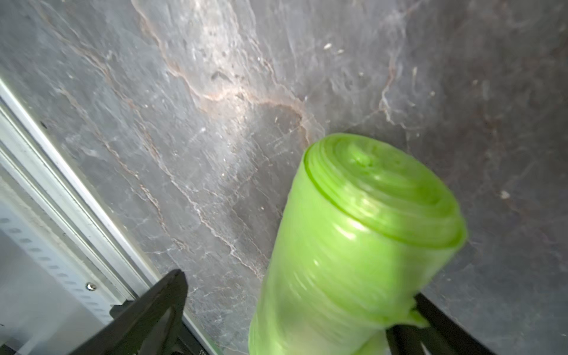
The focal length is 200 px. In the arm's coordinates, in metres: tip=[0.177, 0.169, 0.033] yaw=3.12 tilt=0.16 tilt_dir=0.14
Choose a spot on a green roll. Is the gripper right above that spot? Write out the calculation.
Green roll: pixel (340, 213)
Where the gripper would land: (288, 238)
Error right in the image ~ 0.021 m
Error up in the image ~ 0.047 m
Image right, in the arm's axes = (cos(yaw), sin(yaw)) = (cos(3.12), sin(3.12)) = (-1.000, 0.022)
Image up, in the arm's axes = (-sin(yaw), cos(yaw)) = (-0.022, -1.000)
Move = error right * image right + error up * image up = 0.021 * (-1.000, 0.022) + 0.047 * (-0.022, -1.000) = (-0.022, -0.047) m
New position = tip + move = (0.177, 0.169) + (-0.022, -0.047) = (0.155, 0.122) m
Length of the move = sqrt((-0.022)**2 + (-0.047)**2) = 0.052 m
Lined up (within 0.02 m)? 0.052 >= 0.02, so no
